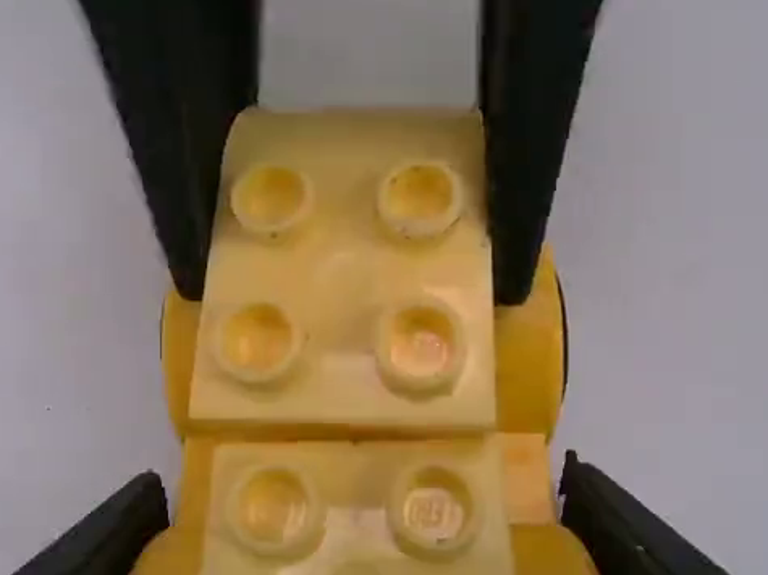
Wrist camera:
Input: From the jaws, how far left or right is the curved yellow brick located at (341, 270)?
Output: From here, 0.3 cm left.
Input: Estimate how far from the lens the curved yellow brick located at (341, 270) is.
Output: It's roughly 7.1 cm from the lens.
Input: how far is the curved yellow brick located at (341, 270) off the gripper line vertically in the hand cam
Output: Around 4.2 cm up, I think.
